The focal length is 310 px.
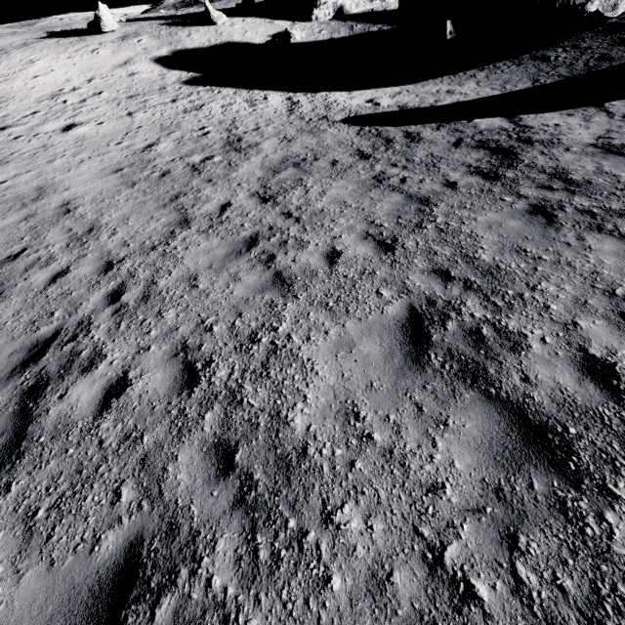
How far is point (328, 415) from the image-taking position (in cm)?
347

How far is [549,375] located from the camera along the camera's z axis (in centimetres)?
345

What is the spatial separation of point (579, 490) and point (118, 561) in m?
4.01

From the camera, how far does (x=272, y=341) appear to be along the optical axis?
446cm

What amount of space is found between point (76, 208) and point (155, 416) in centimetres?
847

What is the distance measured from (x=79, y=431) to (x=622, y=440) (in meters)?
5.75

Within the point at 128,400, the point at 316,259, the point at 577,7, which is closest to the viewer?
the point at 128,400

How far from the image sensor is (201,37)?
1054 inches

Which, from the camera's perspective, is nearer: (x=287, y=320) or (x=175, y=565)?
(x=175, y=565)

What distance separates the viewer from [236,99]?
1883cm

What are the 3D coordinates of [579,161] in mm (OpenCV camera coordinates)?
(6587, -3721, 7707)

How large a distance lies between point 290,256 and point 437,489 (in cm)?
459

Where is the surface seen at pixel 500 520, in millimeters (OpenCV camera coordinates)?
(1536, 1703, 2553)

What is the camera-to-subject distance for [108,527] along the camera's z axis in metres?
2.97

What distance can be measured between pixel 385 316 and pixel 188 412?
9.49ft

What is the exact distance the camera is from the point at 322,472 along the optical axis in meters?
3.03

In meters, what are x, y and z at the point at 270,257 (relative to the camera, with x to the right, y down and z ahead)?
(-0.85, -1.10, 6.24)

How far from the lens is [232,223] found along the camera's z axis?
25.1ft

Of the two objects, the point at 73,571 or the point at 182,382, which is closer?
the point at 73,571

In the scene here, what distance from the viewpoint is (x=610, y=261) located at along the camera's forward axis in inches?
184

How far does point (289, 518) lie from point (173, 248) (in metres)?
6.05

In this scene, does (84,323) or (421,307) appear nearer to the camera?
(421,307)

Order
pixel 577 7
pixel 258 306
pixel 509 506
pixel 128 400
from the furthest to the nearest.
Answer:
pixel 577 7, pixel 258 306, pixel 128 400, pixel 509 506
